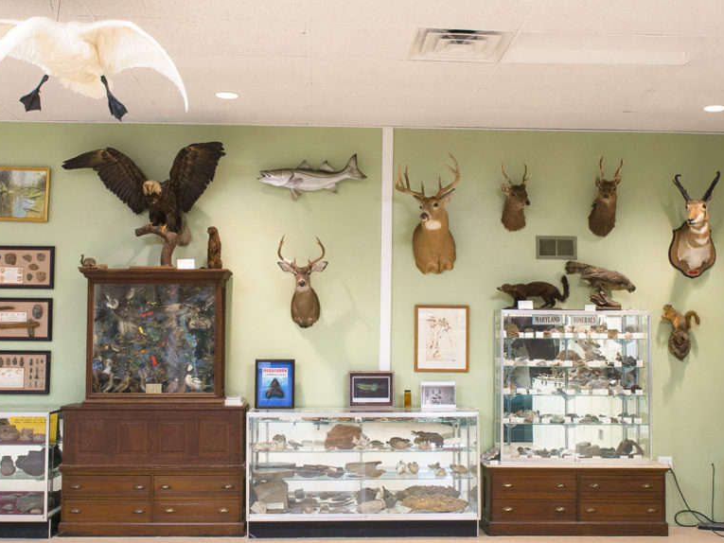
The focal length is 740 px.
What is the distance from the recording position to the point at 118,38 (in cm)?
307

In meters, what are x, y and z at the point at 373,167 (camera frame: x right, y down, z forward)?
(0.09, -0.85, 6.08)

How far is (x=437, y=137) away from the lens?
6.11 meters

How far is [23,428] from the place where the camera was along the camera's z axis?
551 centimetres

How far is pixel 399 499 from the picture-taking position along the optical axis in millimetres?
5574

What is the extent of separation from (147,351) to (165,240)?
0.86 metres

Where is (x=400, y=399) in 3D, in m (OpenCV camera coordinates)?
(0.31, 1.03, 6.00)

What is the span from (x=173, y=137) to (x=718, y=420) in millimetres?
5002

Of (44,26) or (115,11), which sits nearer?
(44,26)

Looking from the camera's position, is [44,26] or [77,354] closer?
[44,26]

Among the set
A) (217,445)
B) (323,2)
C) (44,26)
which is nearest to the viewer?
(44,26)

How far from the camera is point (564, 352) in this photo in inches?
229

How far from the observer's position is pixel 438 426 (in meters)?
5.68

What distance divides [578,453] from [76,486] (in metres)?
3.79

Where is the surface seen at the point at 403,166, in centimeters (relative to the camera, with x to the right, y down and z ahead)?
(34, -86, 608)

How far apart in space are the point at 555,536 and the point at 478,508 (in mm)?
622

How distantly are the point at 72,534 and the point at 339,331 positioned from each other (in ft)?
8.12

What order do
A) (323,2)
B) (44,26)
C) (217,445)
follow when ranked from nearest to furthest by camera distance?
(44,26), (323,2), (217,445)

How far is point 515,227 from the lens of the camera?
6086 mm

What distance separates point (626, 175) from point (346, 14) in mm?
3295

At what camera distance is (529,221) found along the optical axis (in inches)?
241

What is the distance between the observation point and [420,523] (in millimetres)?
5551

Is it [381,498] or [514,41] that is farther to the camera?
[381,498]
